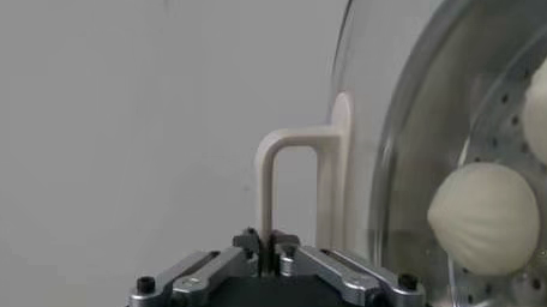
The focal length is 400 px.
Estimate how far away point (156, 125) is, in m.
0.524
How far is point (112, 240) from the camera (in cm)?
54.7
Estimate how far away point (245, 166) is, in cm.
53.3
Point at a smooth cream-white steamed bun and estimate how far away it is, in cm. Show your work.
Location: (484, 209)
Endpoints: (461, 168), (512, 270)
Span in pixels = sqrt((512 - 461)**2 + (270 - 168)**2) = 114 px
Real span ~ 7.4 cm
Depth = focal length * real span / span in pixels = 400 * 7.4 / 114 = 26.0 cm
